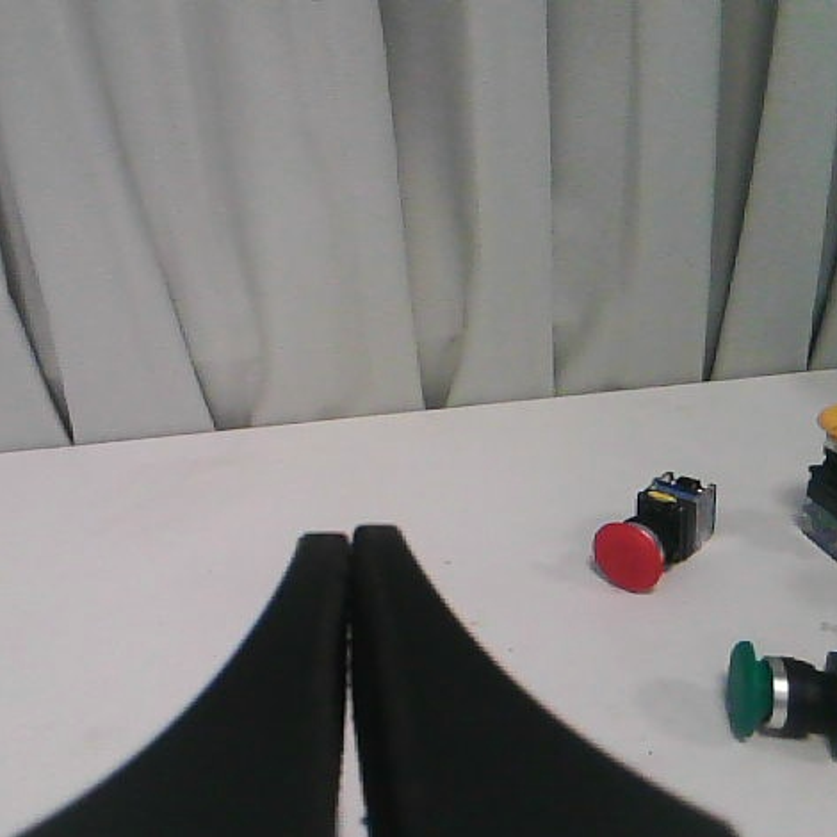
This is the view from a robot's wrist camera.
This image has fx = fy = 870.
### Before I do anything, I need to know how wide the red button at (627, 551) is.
Something like 4.0 cm.

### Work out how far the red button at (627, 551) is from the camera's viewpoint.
Around 47.7 cm.

